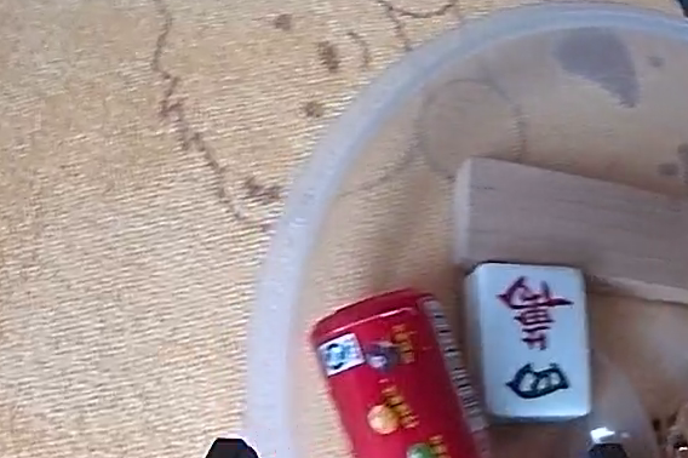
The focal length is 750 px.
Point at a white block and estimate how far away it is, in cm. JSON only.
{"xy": [522, 313], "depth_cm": 18.6}
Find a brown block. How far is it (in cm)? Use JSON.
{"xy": [637, 242], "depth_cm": 20.6}
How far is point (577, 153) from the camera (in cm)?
22.9
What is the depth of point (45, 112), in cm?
19.1
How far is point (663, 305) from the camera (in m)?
0.219
